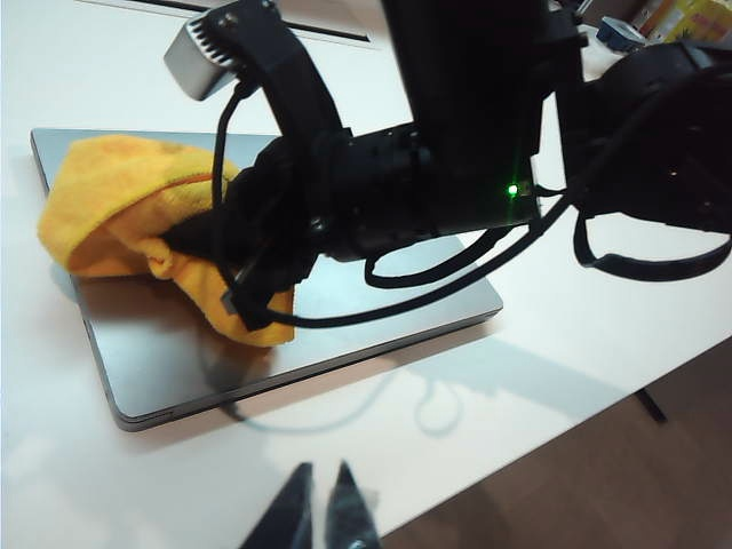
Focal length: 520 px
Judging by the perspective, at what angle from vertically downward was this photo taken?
47°
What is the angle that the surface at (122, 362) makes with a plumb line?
89°
